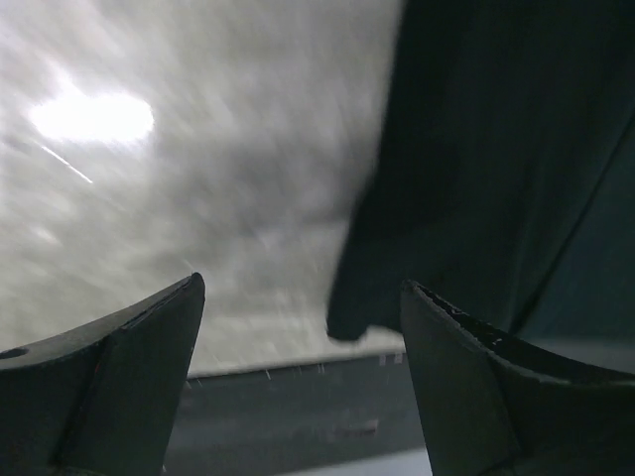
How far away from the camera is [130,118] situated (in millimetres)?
147

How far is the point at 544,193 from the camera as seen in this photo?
7.92 inches

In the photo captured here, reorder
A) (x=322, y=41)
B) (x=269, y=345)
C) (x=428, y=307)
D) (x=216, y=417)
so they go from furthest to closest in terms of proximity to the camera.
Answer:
(x=216, y=417) → (x=269, y=345) → (x=322, y=41) → (x=428, y=307)

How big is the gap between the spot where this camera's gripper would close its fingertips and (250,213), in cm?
4.8

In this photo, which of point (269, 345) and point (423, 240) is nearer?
point (423, 240)

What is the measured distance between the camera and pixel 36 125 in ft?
0.468

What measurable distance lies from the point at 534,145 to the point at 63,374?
0.201m

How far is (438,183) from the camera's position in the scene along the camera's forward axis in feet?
0.613

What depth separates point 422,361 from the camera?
0.118m

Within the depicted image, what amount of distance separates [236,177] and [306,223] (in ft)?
0.132

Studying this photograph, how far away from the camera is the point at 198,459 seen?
27.6 centimetres

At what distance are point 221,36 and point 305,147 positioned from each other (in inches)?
2.06

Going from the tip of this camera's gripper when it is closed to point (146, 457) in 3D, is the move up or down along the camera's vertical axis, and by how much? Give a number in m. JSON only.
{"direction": "down", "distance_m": 0.040}

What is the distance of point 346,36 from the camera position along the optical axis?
144mm

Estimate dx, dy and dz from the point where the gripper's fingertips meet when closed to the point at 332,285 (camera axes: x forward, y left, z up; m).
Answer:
(0.062, -0.015, -0.006)

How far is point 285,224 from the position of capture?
0.185m

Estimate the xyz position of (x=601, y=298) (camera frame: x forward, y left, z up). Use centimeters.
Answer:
(25.6, -19.0, -3.9)

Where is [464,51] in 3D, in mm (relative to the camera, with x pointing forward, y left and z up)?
(154, -60, 76)

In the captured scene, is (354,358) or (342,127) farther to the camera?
(354,358)

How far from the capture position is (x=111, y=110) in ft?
0.473

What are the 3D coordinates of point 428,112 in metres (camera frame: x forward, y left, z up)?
(0.166, -0.048, 0.055)

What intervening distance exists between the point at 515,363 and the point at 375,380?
20.1 centimetres

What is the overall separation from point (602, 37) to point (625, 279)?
6.41 inches

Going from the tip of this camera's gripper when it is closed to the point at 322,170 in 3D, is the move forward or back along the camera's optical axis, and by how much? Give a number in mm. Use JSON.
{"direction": "forward", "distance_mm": 23}

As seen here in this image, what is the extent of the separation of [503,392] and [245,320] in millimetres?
165

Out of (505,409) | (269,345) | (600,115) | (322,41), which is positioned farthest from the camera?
(269,345)

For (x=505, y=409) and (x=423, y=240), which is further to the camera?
(x=423, y=240)
